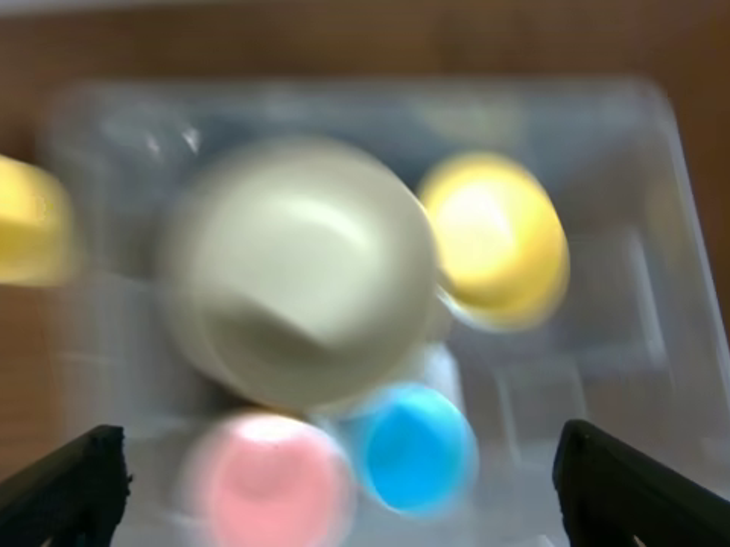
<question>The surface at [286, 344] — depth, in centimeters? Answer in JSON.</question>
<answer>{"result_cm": 36}</answer>
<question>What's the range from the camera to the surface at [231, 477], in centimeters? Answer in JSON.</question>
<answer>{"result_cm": 24}</answer>
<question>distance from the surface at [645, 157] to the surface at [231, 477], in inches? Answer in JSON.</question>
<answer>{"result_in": 14}</answer>
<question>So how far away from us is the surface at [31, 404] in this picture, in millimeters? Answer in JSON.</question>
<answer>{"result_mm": 332}</answer>
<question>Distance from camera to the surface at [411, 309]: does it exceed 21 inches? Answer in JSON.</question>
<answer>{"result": false}</answer>
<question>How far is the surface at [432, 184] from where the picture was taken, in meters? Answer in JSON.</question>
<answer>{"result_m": 0.37}</answer>
